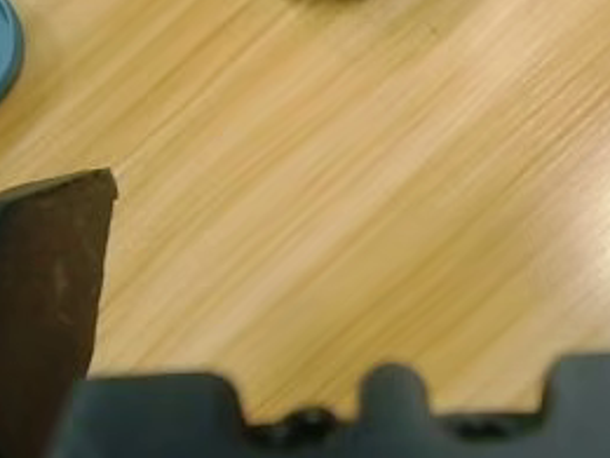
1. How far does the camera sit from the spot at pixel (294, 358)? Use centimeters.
about 29.3 centimeters
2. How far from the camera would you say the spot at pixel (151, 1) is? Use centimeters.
about 33.1 centimeters
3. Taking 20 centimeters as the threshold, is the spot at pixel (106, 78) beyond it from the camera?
yes
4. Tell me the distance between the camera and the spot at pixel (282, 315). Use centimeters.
about 29.6 centimeters
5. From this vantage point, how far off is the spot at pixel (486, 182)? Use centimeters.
about 28.8 centimeters
